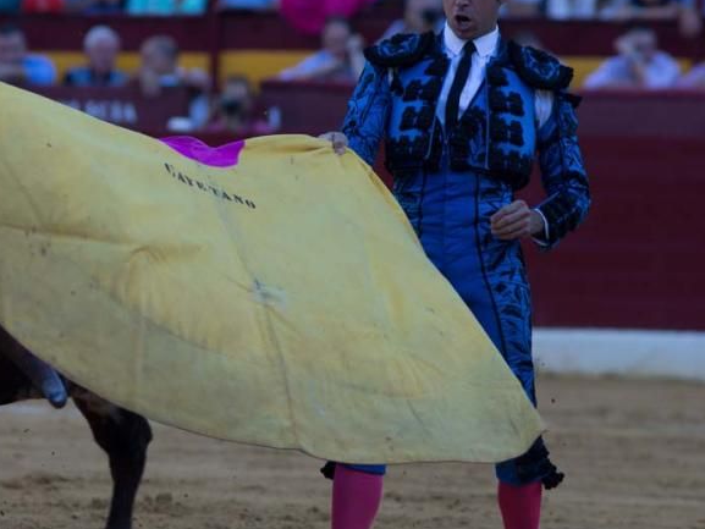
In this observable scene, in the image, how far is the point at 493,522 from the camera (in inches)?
437

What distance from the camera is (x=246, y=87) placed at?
731 inches

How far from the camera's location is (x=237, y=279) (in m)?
7.18

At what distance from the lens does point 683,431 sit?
49.3ft

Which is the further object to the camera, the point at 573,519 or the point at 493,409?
the point at 573,519

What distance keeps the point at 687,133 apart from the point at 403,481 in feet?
20.3

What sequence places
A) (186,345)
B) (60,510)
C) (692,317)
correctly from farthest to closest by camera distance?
(692,317)
(60,510)
(186,345)

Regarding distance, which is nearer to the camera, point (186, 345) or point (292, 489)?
point (186, 345)

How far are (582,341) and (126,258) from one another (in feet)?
38.5

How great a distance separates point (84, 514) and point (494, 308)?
3305 mm

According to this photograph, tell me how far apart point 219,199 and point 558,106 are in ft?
3.16

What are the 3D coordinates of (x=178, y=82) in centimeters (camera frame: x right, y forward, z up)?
(-81, 1855, 85)

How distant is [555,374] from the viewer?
1836 cm

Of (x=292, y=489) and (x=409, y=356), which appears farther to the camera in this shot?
(x=292, y=489)

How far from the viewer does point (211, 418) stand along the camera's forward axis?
22.5ft

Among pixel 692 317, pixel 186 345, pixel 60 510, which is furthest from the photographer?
pixel 692 317

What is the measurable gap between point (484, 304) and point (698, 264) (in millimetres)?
10807

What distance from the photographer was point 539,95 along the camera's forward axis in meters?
8.13

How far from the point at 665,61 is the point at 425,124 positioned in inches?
424

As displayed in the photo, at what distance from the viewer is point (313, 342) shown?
7.18 m

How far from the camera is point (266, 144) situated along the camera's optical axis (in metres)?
8.06

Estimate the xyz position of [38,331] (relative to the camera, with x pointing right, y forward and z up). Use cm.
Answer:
(-54, 678, -11)

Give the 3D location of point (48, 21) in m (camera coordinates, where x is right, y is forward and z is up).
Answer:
(-1.48, 19.33, 1.18)
